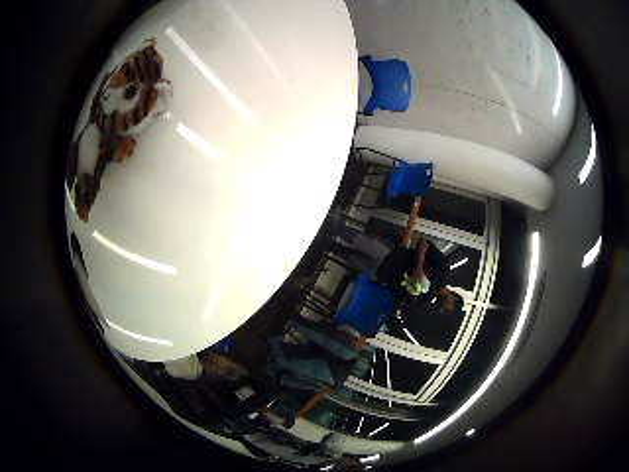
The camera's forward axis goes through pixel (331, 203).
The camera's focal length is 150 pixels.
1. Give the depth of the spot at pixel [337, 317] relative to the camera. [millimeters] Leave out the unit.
1092
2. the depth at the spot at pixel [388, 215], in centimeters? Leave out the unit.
266.6
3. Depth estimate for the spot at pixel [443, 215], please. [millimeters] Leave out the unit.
2468
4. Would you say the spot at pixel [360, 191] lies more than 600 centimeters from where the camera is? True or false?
False.
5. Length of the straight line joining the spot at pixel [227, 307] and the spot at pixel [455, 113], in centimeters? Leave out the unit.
226.0
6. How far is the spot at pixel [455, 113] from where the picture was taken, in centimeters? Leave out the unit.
122.8
